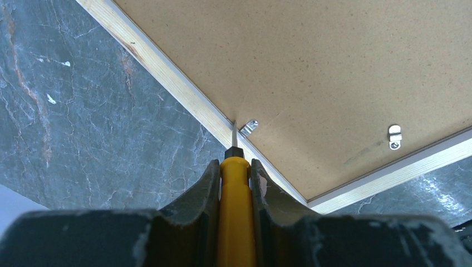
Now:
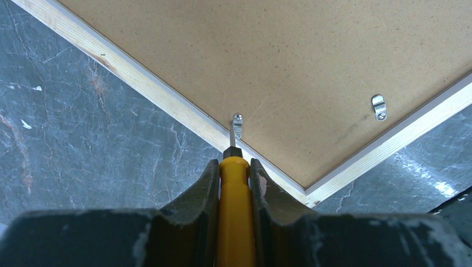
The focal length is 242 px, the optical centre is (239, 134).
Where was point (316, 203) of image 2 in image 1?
hidden
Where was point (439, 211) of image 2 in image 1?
[463, 228]
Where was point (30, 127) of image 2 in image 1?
[55, 102]
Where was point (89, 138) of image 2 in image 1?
[112, 119]
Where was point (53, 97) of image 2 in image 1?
[81, 73]
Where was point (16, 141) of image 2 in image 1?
[39, 115]
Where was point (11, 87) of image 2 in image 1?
[41, 60]
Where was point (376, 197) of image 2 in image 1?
hidden
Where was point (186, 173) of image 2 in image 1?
[205, 164]
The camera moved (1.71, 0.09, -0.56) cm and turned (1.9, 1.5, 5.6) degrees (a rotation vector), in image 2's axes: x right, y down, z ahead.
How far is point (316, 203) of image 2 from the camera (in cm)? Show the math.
Match in image 1: hidden, so can't triangulate
Estimated depth ≈ 22.9 cm
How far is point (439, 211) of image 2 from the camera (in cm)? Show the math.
Match in image 1: (463, 228)
Lens distortion: small
Without the rotation = (463, 228) rotated by (-1.9, -1.5, -5.6) degrees = (462, 213)
Shift in x = 462 - 439 = 23 px
Pixels from centre = 462 - 239 = 223 px
Depth = (focal length · move right - pixels from centre · move ahead) / shift = (242 · 1.71 - 223 · (-0.56)) / 23 = (413.82 - (-124.88)) / 23 = 538.7 / 23 = 23.4 cm
